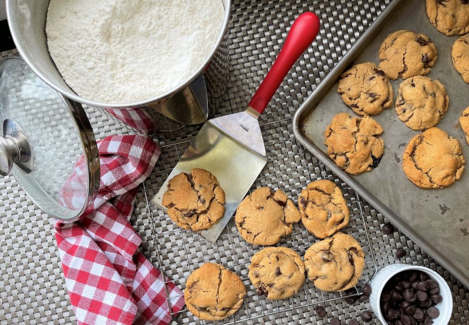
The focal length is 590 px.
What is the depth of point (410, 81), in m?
0.71
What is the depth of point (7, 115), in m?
0.62
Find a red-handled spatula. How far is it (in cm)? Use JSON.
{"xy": [241, 132], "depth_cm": 69.6}
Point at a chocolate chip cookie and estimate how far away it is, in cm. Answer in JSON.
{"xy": [266, 216], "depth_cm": 69.3}
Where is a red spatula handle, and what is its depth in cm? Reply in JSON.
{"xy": [286, 58], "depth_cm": 64.1}
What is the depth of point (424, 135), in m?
0.70
